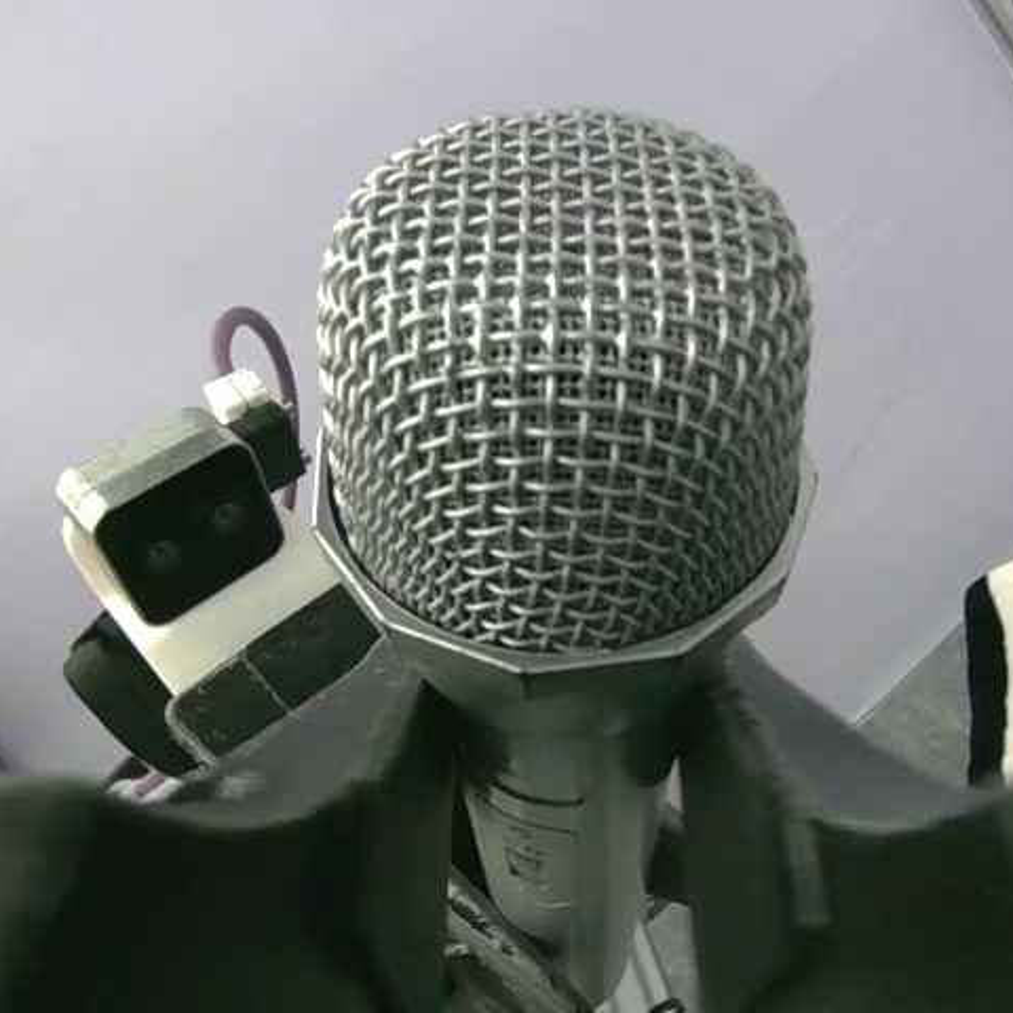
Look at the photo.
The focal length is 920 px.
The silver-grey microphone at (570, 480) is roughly 1.9 inches across.
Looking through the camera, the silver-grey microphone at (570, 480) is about 3.1 inches away.
